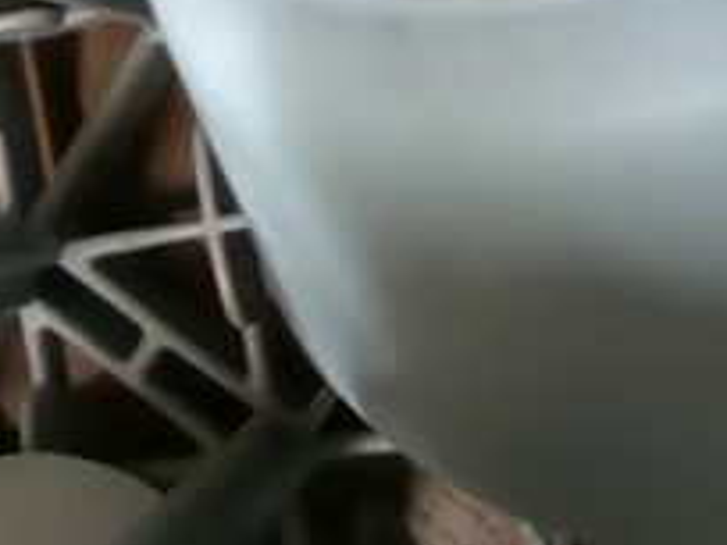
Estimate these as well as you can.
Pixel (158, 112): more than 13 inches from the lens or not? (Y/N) N
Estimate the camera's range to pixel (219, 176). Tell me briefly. Pixel (219, 176) appears at a camera distance of 17.6 centimeters.
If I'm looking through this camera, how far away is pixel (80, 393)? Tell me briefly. Along the camera's viewing axis, pixel (80, 393) is 19.4 centimeters out.
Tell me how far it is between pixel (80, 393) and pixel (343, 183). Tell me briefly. The vector from pixel (80, 393) to pixel (343, 183) has a length of 11.5 centimeters.
